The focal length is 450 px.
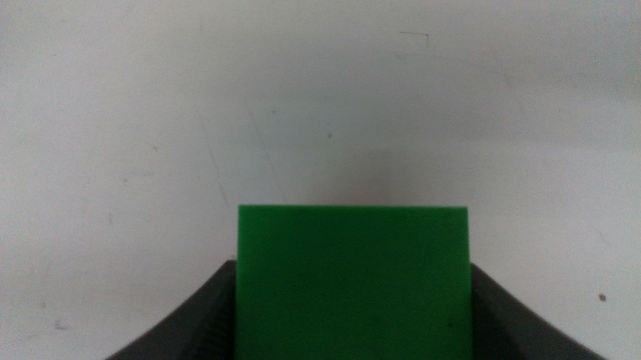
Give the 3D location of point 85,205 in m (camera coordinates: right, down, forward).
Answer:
(-0.106, 0.012, 0.205)

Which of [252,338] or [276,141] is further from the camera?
[276,141]

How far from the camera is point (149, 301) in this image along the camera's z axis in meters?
0.201

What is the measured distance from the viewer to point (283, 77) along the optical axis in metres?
0.220

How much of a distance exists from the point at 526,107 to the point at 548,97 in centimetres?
1.3

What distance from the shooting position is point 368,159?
21.9cm

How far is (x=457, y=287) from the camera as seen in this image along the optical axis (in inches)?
4.11

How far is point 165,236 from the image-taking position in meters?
0.205

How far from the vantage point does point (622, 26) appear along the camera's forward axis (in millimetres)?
244

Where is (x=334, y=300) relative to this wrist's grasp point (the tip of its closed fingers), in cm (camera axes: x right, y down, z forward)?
(-0.4, -0.4, -1.4)

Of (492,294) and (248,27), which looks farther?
(248,27)

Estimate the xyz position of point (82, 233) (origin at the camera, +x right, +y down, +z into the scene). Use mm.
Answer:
(-106, 24, 203)

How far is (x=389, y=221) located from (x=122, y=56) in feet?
0.546

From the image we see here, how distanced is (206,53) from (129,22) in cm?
3.9

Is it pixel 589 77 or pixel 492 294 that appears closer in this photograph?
pixel 492 294

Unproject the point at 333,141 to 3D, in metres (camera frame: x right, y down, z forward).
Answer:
(0.006, -0.018, 0.218)

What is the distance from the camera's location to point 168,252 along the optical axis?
204 millimetres

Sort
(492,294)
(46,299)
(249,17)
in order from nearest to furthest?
(492,294) → (46,299) → (249,17)

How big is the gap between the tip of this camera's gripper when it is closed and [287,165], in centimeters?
10.5

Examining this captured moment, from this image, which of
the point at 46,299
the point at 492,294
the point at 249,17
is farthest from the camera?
the point at 249,17

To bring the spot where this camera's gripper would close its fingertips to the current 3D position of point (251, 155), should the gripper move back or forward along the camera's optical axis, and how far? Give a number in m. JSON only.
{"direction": "forward", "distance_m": 0.094}

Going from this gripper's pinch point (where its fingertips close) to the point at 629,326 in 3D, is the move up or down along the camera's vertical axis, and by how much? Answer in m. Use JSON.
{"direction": "down", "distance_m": 0.039}

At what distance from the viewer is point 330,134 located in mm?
218

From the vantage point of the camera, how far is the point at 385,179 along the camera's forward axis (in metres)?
0.218

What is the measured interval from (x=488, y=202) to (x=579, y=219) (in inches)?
1.79

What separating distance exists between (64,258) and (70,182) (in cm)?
3.4

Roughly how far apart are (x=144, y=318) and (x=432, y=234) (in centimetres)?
14.7
